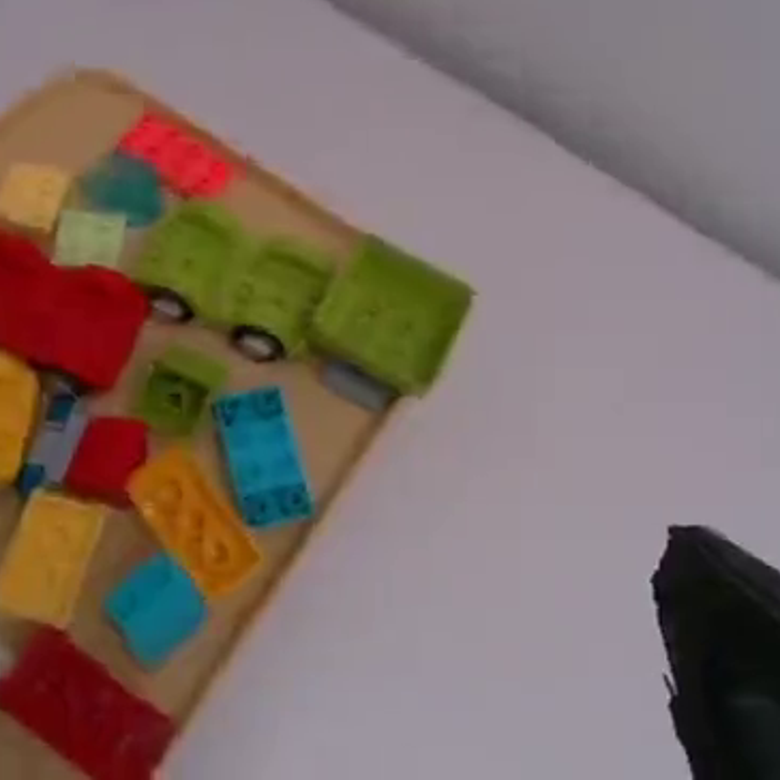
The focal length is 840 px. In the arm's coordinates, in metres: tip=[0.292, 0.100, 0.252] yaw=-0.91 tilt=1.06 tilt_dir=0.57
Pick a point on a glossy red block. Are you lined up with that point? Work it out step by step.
Glossy red block: at (58, 693)
Going straight down, the gripper lands at: (180, 763)
Error right in the image ≈ -0.048 m
Error up in the image ≈ 0.021 m
Image right, in the arm's axes = (cos(yaw), sin(yaw)) = (cos(-0.91), sin(-0.91)) = (0.614, -0.790)
Image up, in the arm's axes = (-sin(yaw), cos(yaw)) = (0.790, 0.614)
Move = error right × image right + error up × image up = -0.048 × (0.614, -0.790) + 0.021 × (0.790, 0.614) = (-0.013, 0.051) m
New position = tip + move = (0.292, 0.100) + (-0.013, 0.051) = (0.279, 0.151) m
Distance to move = √((-0.013)² + 0.051²) = 0.053 m
Lined up (within 0.02 m)? 0.053 ≥ 0.02, so no
